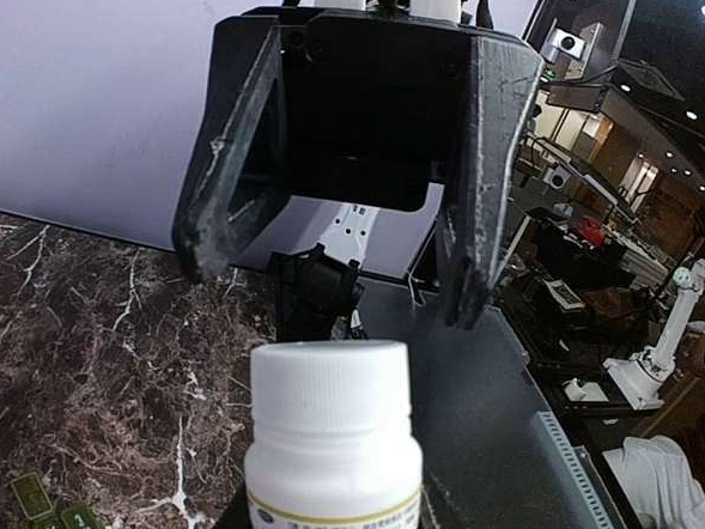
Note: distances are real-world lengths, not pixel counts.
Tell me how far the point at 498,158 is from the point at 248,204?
0.069m

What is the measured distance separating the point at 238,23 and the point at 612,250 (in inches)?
167.75

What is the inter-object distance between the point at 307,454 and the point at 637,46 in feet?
18.014

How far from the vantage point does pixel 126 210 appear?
2.125ft

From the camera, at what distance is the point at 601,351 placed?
9.447ft

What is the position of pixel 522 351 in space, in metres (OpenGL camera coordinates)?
(0.359, -0.181, -0.805)

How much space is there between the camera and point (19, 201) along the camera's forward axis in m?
0.582

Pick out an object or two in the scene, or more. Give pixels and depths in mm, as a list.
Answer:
- bottle [332, 442]: 60 mm

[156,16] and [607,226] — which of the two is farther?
[607,226]

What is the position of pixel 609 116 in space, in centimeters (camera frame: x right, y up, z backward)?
(350.1, 198.3, -457.7)

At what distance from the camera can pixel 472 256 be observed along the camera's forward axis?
7.2cm

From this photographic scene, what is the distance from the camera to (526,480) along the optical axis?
50.5 centimetres

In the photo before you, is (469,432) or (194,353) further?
(469,432)

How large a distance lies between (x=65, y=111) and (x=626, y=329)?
393.2cm

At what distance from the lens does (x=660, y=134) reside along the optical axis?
4009mm

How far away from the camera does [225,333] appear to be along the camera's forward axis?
0.540 meters

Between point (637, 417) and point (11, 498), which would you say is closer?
point (11, 498)

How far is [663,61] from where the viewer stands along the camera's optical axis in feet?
10.764
